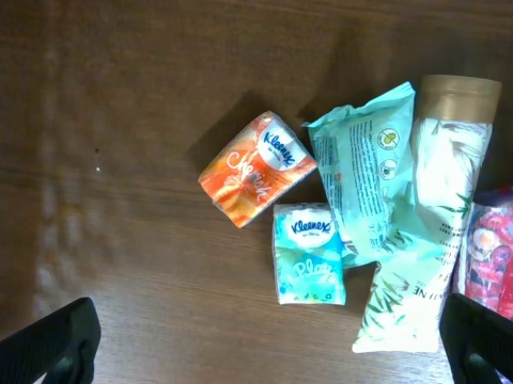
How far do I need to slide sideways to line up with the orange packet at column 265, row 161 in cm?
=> It's 0.5 cm to the left.
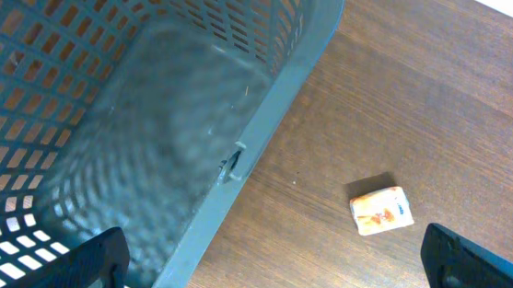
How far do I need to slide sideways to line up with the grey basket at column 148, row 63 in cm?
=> It's 19.6 cm to the left.
